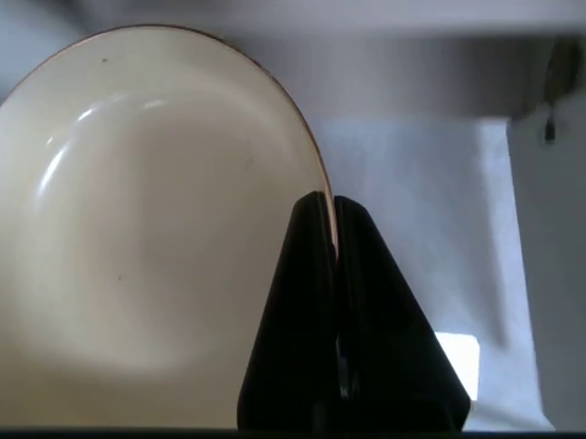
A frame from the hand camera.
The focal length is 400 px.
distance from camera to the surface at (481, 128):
0.63m
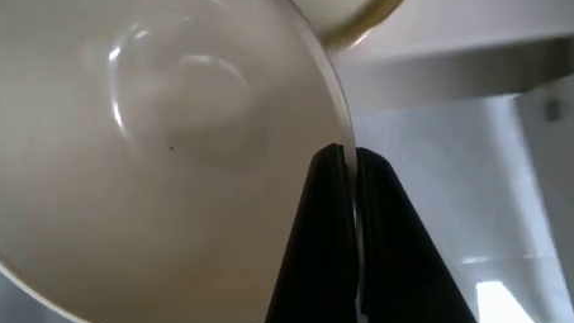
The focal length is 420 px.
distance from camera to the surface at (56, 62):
0.19m
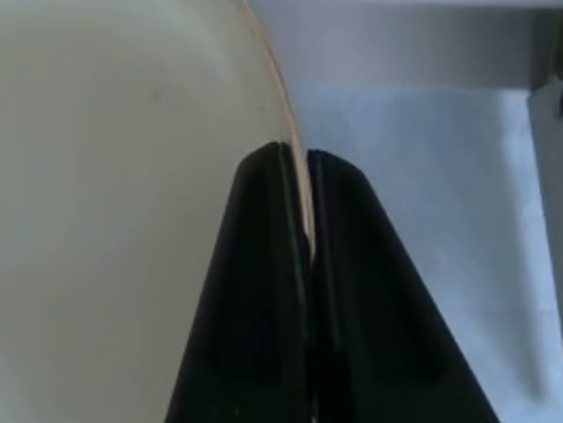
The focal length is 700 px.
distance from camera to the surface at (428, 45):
0.73m
